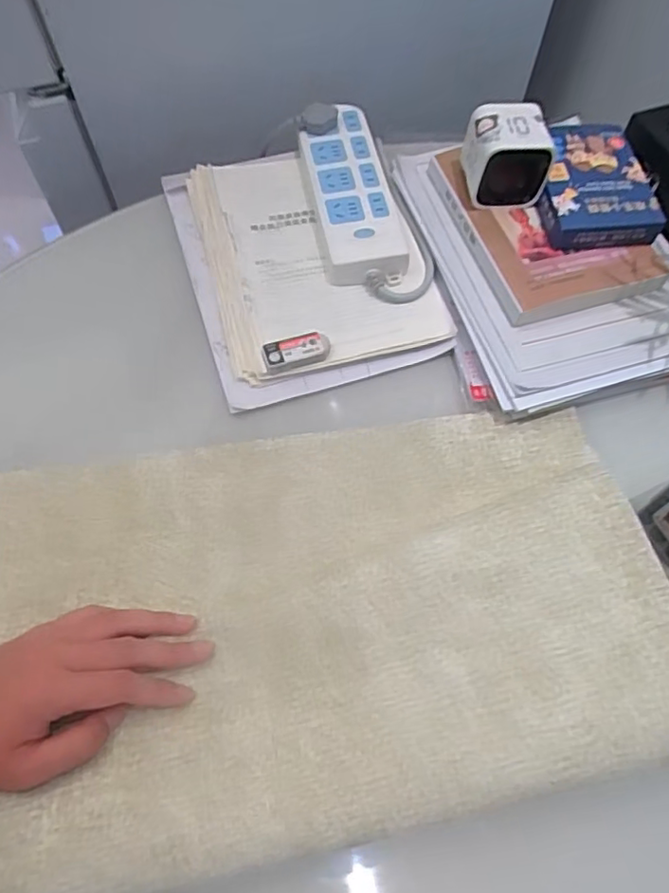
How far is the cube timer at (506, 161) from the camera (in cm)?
53.4
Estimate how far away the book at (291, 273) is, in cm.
58.1
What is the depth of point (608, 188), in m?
0.526
